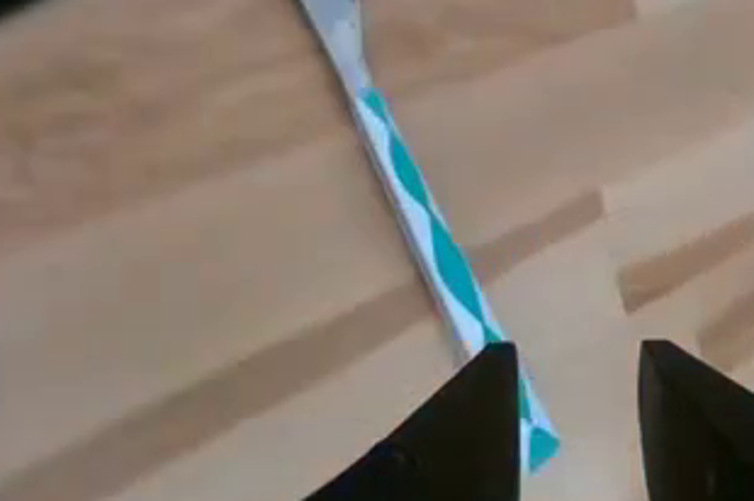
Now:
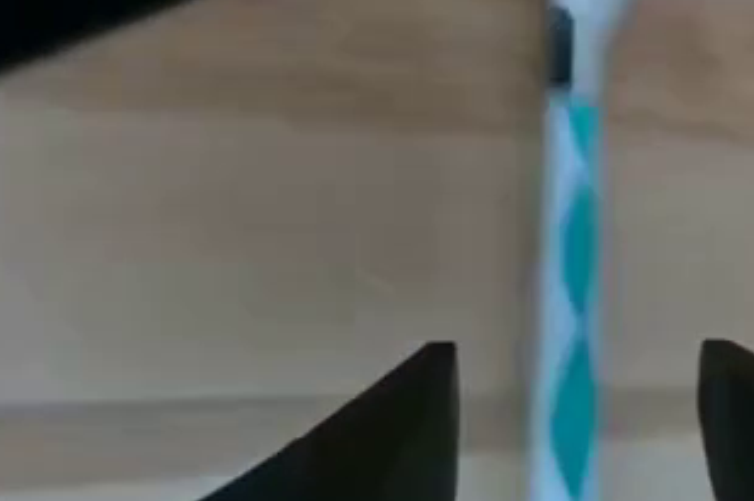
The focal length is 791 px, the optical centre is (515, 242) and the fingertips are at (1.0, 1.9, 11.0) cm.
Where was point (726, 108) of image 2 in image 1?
[452, 62]
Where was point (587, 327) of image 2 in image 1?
[434, 212]
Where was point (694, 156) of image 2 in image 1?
[445, 95]
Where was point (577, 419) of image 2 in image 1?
[456, 270]
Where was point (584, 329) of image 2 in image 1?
[434, 214]
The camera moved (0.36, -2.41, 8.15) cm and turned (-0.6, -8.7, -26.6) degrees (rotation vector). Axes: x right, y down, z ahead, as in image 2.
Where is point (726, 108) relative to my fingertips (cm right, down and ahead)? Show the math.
In image 1: (452, 62)
Lens distortion: small
With the camera's turn undone = (452, 62) rotated by (0.6, 8.7, 26.6) degrees = (658, 71)
Shift in x = 658 - 726 = -68 px
Pixels from centre = 658 - 515 = 143 px
Depth = (focal length * move right - pixels from centre * move ahead) / shift = (791 * 0.36 - 143 * 8.15) / (-68) = (284.76 - 1165.45) / (-68) = -880.69 / (-68) = 13.0 cm
Right of the camera = (x - centre x) * depth / focal length = (726 - 515) * 13.0 / 791 = 3.5 cm
Down from the camera = (y - centre y) * depth / focal length = (108 - 242) * 13.0 / 791 = -2.2 cm
From the fingertips = (right, down, depth) - fingertips = (3.5, -2.2, 13.0) - (1.0, 1.9, 11.0) = (2.5, -4.1, 2.0) cm
Between the fingers? no
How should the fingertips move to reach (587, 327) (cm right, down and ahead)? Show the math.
In image 1: (434, 212)
Lens distortion: small
With the camera's turn undone = (434, 212) rotated by (0.6, 8.7, 26.6) degrees = (574, 198)
Shift in y = 198 - 327 = -129 px
Pixels from centre = 198 - 242 = -44 px
Depth = (focal length * move down - pixels from centre * move ahead) / shift = (791 * (-2.41) - (-44) * 8.15) / (-129) = (-1906.31 - (-358.6)) / (-129) = -1547.71 / (-129) = 12.0 cm
Right of the camera = (x - centre x) * depth / focal length = (587 - 515) * 12.0 / 791 = 1.1 cm
Down from the camera = (y - centre y) * depth / focal length = (327 - 242) * 12.0 / 791 = 1.3 cm
From the fingertips = (right, down, depth) - fingertips = (1.1, 1.3, 12.0) - (1.0, 1.9, 11.0) = (0.1, -0.6, 1.0) cm
Between the fingers? maybe
